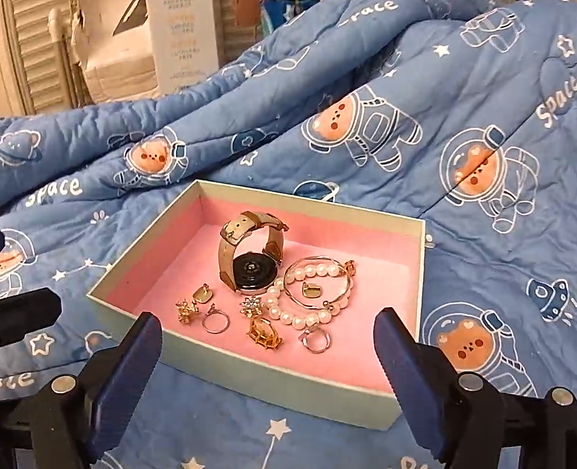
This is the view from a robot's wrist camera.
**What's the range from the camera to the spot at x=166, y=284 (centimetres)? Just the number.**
26

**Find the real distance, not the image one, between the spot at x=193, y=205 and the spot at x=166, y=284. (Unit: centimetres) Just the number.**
8

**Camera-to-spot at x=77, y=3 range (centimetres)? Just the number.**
85

